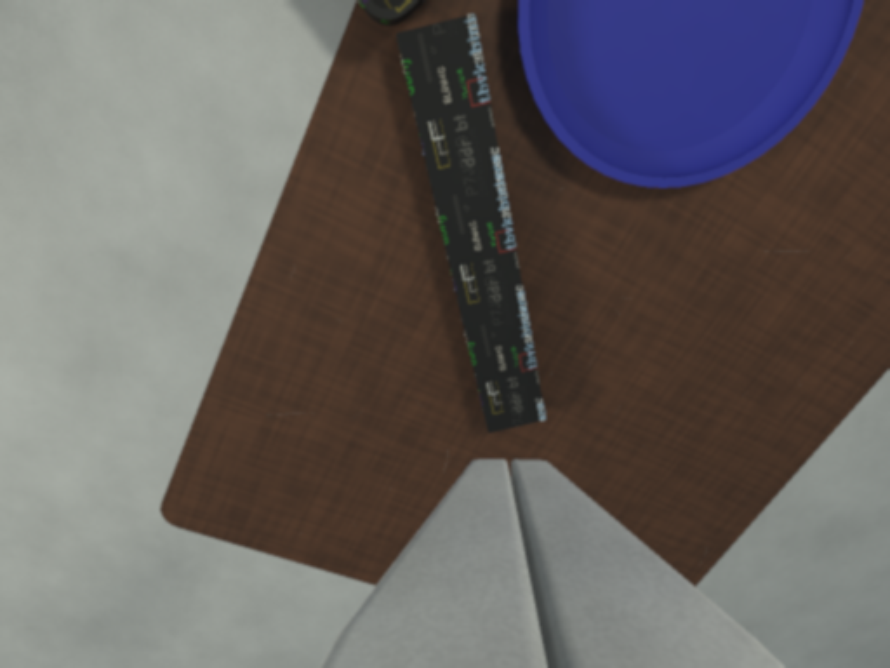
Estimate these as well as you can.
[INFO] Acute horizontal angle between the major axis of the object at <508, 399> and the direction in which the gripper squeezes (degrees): 77
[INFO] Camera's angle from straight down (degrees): 25
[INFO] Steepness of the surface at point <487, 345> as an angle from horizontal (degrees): 0
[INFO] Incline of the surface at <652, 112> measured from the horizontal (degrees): 0
